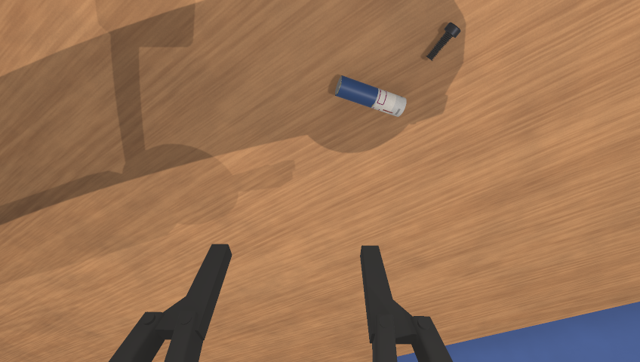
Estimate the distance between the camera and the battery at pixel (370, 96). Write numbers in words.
Seven inches.
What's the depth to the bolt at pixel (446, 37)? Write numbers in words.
Seven inches.
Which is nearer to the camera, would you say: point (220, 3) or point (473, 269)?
Point (220, 3).
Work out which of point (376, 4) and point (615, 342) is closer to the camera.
Point (376, 4).
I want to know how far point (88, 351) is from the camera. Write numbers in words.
Nineteen inches.
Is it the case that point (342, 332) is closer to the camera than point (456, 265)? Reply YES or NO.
NO.
